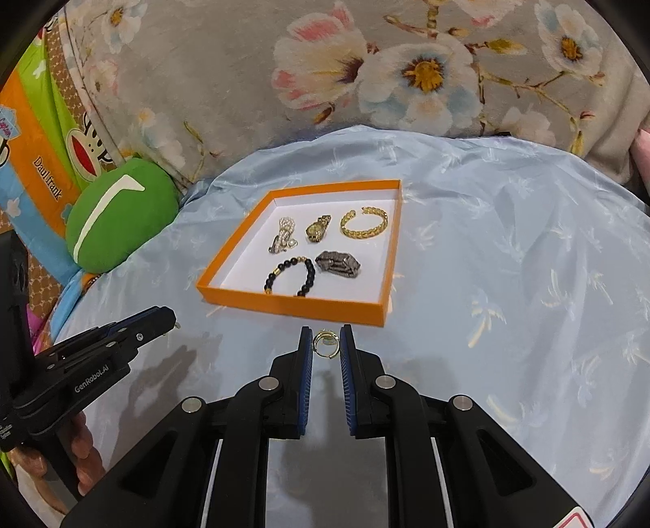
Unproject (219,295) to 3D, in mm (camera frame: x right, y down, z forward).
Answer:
(-116, 24, 253)

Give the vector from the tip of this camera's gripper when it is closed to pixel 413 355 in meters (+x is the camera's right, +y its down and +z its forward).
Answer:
(0.066, 0.027, 0.050)

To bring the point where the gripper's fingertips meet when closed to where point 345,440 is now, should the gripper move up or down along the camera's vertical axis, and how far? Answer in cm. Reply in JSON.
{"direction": "down", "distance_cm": 7.7}

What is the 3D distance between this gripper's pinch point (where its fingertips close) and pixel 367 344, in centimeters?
7.8

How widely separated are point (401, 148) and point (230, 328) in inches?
13.19

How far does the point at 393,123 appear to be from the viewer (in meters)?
0.38

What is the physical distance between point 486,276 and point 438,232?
8.0 cm

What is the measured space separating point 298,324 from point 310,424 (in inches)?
3.69

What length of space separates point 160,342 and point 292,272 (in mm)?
186

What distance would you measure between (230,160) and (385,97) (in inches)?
13.85

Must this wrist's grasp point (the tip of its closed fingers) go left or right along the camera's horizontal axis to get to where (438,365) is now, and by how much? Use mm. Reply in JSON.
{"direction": "right", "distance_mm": 83}

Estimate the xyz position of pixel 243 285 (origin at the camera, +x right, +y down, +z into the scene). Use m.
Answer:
(-0.097, 0.014, 0.285)

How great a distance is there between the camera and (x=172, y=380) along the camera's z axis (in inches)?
8.11

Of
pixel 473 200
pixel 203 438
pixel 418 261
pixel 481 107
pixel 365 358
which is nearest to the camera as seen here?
pixel 203 438

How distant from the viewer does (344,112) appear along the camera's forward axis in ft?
1.27

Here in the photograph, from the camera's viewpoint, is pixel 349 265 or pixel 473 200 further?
pixel 473 200

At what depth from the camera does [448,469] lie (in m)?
0.06

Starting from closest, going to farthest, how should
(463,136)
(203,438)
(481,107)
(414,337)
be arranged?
1. (203,438)
2. (414,337)
3. (481,107)
4. (463,136)

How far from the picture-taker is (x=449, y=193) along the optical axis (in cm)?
29.8

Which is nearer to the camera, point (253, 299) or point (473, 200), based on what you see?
point (253, 299)

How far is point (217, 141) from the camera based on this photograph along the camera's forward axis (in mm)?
455

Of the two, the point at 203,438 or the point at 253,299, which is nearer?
the point at 203,438

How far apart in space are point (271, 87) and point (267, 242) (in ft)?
0.96

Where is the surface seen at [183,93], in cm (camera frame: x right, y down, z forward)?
(-29.3, -36.8, 35.2)

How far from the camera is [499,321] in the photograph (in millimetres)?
174

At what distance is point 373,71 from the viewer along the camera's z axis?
1.013 feet

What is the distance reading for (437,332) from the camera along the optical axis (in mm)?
187
